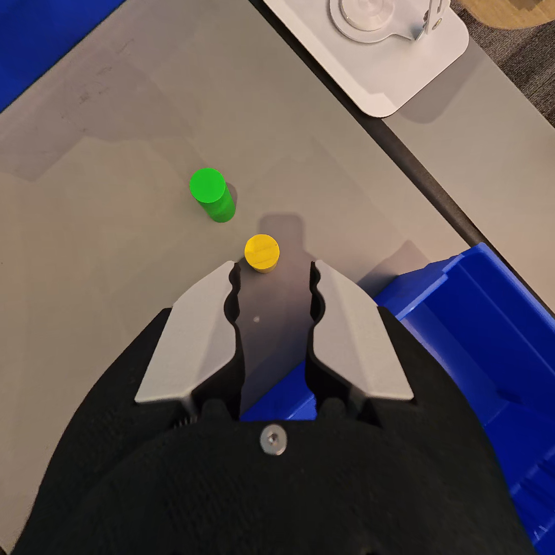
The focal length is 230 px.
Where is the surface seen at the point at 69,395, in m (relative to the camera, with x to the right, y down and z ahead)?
(-0.218, 0.123, 0.244)

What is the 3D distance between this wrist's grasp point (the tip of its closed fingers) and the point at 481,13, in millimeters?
209

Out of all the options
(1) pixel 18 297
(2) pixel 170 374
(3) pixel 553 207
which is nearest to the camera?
(2) pixel 170 374

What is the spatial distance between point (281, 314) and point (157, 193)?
0.19 m

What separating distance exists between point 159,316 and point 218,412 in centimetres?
4.8

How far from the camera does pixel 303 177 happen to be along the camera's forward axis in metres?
0.27

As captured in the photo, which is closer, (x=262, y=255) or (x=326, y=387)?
(x=326, y=387)

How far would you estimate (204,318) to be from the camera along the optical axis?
8.8 cm

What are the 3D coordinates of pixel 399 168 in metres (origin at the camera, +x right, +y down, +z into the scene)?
(0.142, -0.127, 0.271)

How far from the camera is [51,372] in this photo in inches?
9.62

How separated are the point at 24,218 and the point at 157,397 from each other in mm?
321

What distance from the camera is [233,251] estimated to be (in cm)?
25.9

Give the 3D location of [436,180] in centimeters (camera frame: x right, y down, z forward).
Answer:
(18.6, -11.3, 27.2)

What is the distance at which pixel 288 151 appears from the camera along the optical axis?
26.7 cm

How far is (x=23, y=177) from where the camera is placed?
25.4 cm

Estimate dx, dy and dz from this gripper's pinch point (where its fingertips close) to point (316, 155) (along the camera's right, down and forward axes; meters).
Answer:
(0.047, -0.134, 0.123)

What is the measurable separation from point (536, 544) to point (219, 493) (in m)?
0.29

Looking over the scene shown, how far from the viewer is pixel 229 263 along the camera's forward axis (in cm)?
12.4

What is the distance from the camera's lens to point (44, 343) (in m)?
0.24

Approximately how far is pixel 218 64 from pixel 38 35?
175 millimetres

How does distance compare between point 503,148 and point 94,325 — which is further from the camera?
point 503,148

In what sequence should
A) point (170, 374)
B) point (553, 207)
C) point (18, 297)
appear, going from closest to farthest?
point (170, 374), point (18, 297), point (553, 207)

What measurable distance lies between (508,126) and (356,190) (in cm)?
20.2

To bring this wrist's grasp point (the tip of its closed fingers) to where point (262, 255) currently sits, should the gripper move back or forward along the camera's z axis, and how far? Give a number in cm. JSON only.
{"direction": "forward", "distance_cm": 5.4}

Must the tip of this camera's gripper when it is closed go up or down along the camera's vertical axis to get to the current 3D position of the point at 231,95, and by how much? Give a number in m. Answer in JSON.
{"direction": "up", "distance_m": 0.202}

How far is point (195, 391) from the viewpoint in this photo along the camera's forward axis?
0.209ft

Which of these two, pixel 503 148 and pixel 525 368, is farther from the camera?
pixel 503 148
